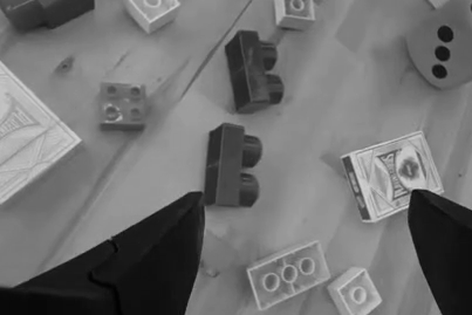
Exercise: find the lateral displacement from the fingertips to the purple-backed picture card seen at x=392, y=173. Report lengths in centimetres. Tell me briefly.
10.0 cm to the right.
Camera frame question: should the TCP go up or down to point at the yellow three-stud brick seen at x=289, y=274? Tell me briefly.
Move down in the image.
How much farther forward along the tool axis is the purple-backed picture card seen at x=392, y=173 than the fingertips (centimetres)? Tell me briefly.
22.7 cm.
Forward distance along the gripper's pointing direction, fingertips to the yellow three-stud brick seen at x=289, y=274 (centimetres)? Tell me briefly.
14.7 cm.
